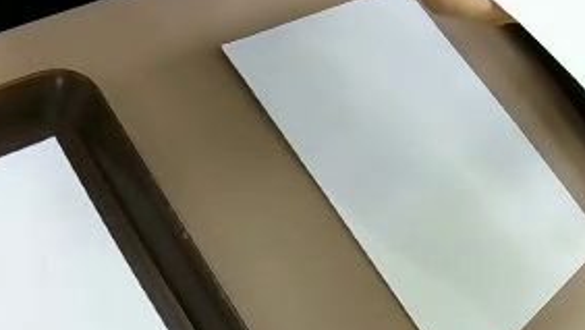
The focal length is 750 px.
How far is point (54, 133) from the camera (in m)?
0.464
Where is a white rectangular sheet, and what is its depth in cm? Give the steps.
Pixel: (447, 196)
Endpoints: (320, 13), (532, 315)
Size in the image = √((532 − 320)² + (315 − 13)²) = 369 px
Physical size ≈ 30.0 cm
Depth = focal length × physical size / size in the image = 750 × 30.0 / 369 = 61.0 cm
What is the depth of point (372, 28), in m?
0.623
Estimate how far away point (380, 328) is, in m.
0.503
